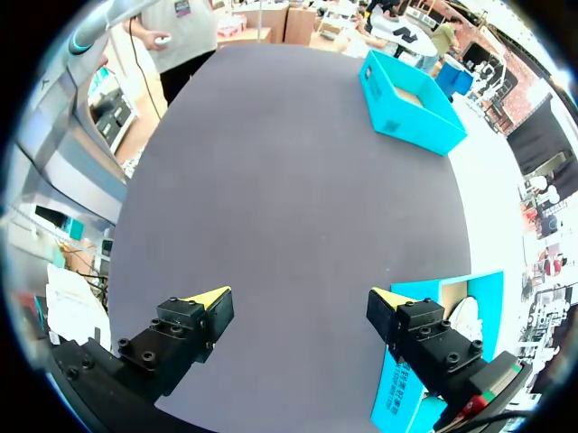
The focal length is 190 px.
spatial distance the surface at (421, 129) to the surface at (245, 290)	60 centimetres
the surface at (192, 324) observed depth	6 centimetres
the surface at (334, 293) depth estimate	33 centimetres
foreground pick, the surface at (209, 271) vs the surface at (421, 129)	the surface at (209, 271)
